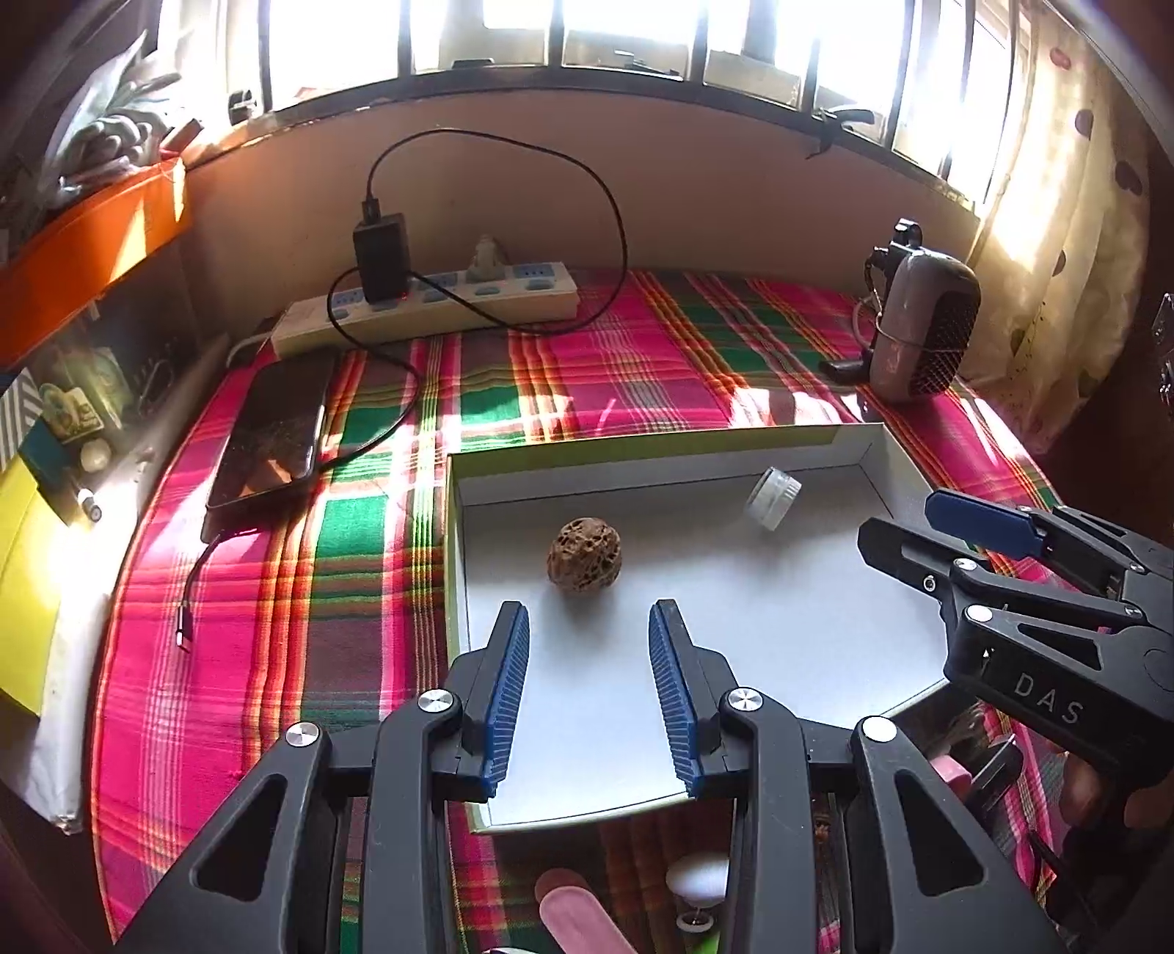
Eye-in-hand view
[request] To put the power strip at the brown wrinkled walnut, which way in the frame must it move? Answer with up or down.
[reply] down
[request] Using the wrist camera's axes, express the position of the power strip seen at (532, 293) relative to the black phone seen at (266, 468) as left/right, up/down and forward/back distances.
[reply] 5.3 inches right, 5.6 inches up, 4.6 inches forward
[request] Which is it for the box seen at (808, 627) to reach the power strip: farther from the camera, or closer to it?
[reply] farther
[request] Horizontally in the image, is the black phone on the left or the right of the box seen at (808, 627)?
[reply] left
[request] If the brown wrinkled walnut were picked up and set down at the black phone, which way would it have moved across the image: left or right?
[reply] left
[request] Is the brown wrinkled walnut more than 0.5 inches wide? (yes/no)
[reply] yes
